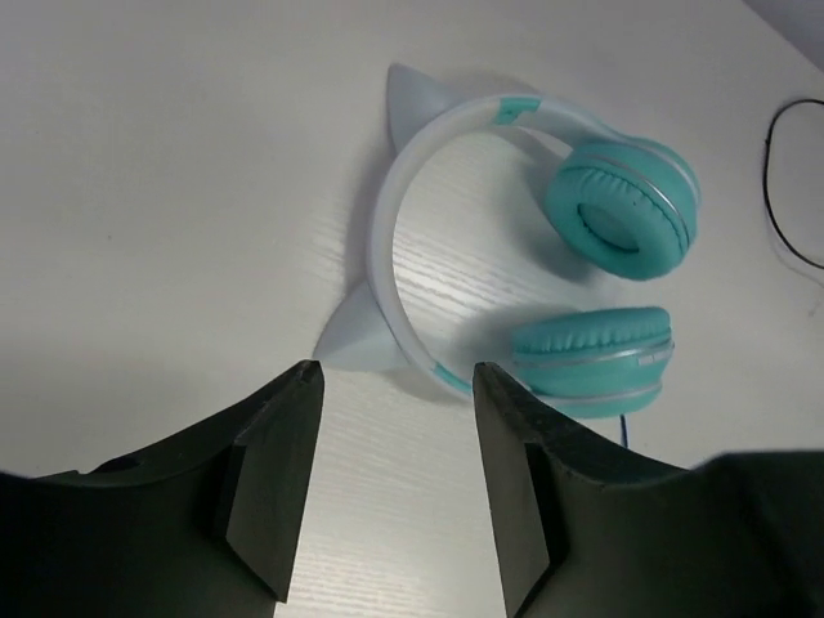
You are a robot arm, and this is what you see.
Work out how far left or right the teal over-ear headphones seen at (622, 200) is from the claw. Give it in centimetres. Right by 11 centimetres
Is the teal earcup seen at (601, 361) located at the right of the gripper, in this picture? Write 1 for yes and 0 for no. 1
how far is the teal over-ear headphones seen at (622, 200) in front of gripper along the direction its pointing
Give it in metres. About 0.12 metres
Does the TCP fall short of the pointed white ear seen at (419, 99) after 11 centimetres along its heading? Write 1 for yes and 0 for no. 1
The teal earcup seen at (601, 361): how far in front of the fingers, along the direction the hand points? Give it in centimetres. About 6 centimetres
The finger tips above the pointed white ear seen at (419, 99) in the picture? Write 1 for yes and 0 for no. 0
